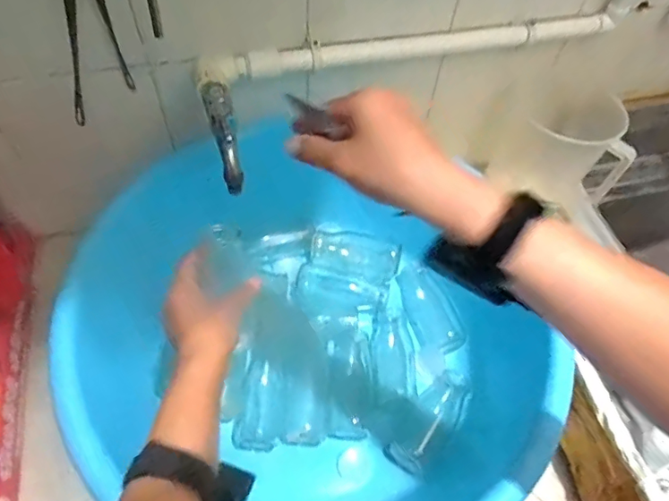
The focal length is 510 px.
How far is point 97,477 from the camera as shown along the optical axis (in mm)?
479

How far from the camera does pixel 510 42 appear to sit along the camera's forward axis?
2.292 ft

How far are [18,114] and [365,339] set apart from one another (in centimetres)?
55.0

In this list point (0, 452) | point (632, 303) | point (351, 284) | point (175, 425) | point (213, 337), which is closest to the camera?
point (632, 303)

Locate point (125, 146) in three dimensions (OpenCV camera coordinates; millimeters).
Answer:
(-295, -147, 719)

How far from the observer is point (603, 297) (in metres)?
0.30

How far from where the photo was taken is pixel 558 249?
0.30 m

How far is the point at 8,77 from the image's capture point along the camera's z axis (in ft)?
1.99

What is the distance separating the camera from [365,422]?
0.69 meters

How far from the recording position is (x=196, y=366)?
16.49 inches

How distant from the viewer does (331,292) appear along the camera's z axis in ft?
2.62

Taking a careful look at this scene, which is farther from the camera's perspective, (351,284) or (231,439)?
(351,284)

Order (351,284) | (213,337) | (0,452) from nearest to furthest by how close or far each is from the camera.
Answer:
(213,337)
(0,452)
(351,284)

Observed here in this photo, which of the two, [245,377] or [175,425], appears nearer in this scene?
[175,425]

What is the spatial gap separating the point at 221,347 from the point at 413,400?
350 millimetres

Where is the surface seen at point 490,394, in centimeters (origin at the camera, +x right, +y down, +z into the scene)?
(21.9, 20.3, 71.2)

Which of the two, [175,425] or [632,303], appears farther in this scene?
[175,425]

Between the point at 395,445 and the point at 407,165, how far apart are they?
47.9 cm

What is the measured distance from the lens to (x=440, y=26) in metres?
0.71

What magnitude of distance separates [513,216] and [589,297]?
6.7cm

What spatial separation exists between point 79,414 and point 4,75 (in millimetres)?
411

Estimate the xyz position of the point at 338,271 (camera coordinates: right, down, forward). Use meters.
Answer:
(0.007, 0.034, 0.808)

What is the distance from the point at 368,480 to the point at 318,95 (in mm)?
530
